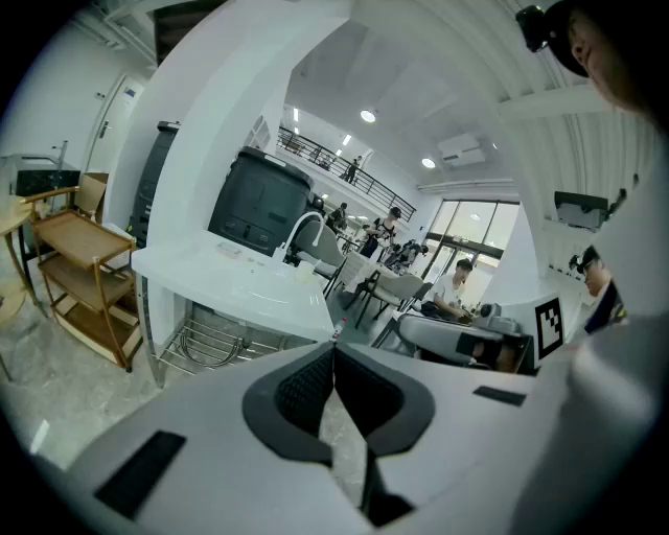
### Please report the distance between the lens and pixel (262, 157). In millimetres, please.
approximately 802 mm

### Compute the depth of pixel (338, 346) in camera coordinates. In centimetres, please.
approximately 10.2 cm

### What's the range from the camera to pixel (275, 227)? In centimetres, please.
approximately 99.0 cm

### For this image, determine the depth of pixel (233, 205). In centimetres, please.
approximately 88.1 cm

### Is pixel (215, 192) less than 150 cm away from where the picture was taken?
yes

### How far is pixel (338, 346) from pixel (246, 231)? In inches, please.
approximately 42.1 in

